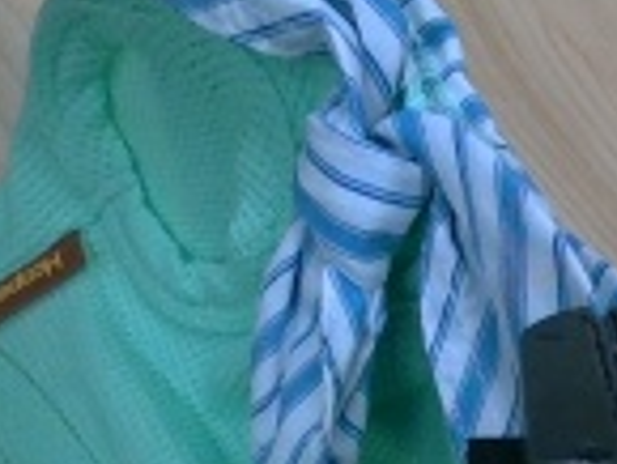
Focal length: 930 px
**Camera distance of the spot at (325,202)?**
Roughly 13.1cm.

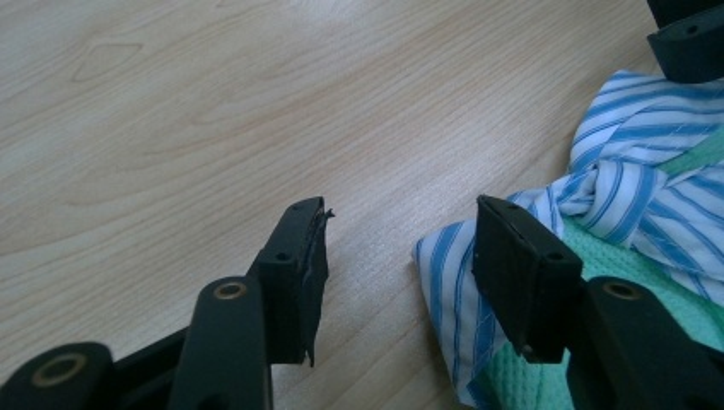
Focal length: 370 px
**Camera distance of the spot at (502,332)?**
Roughly 8.6cm.

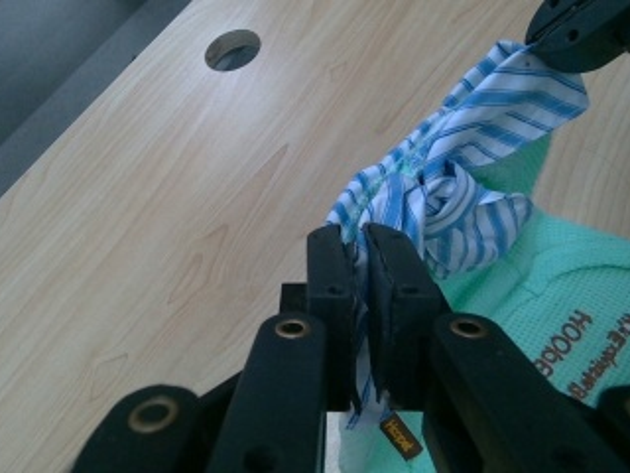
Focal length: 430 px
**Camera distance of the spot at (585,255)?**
Roughly 21.1cm.

